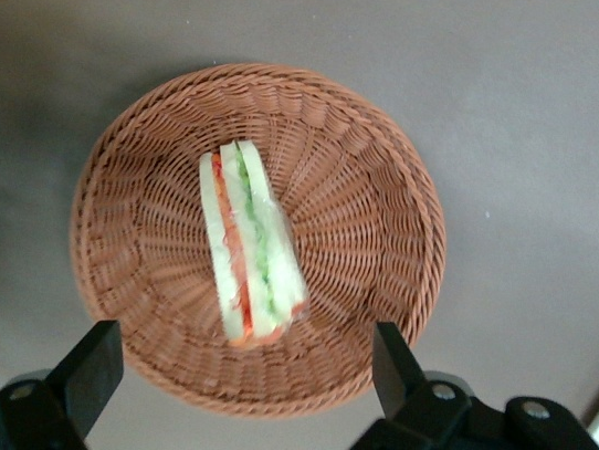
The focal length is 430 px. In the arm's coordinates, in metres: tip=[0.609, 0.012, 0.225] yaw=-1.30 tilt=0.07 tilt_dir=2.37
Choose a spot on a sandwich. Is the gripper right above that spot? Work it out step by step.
Sandwich: pixel (261, 286)
Spot straight below the gripper: (276, 223)
Offset right in the image ≈ -0.008 m
Offset up in the image ≈ -0.032 m
Image right, in the arm's axes = (cos(yaw), sin(yaw)) = (cos(-1.30), sin(-1.30)) = (0.267, -0.964)
Image up, in the arm's axes = (-sin(yaw), cos(yaw)) = (0.964, 0.267)
Move = offset right · image right + offset up · image up = -0.008 · (0.267, -0.964) + (-0.032) · (0.964, 0.267) = (-0.033, -0.001) m
Goal = tip + move = (0.609, 0.012) + (-0.033, -0.001) = (0.576, 0.011) m
Length of the move = √((-0.033)² + (-0.001)²) = 0.033 m
Lined up (within 0.02 m)? 0.033 ≥ 0.02, so no
